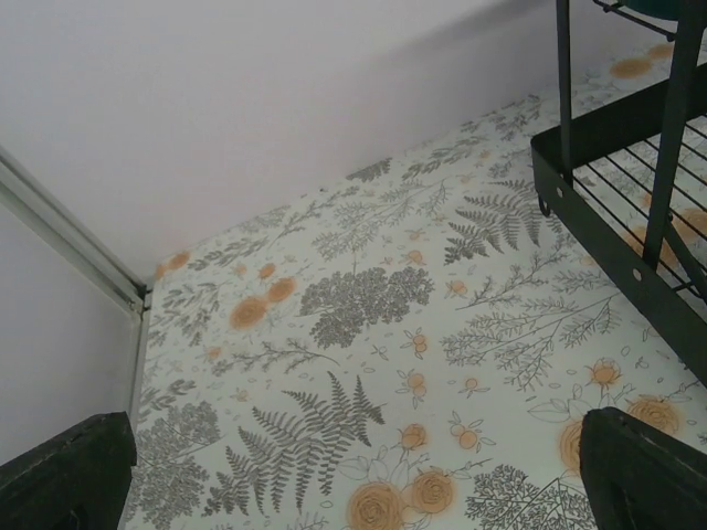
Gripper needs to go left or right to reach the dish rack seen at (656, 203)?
right
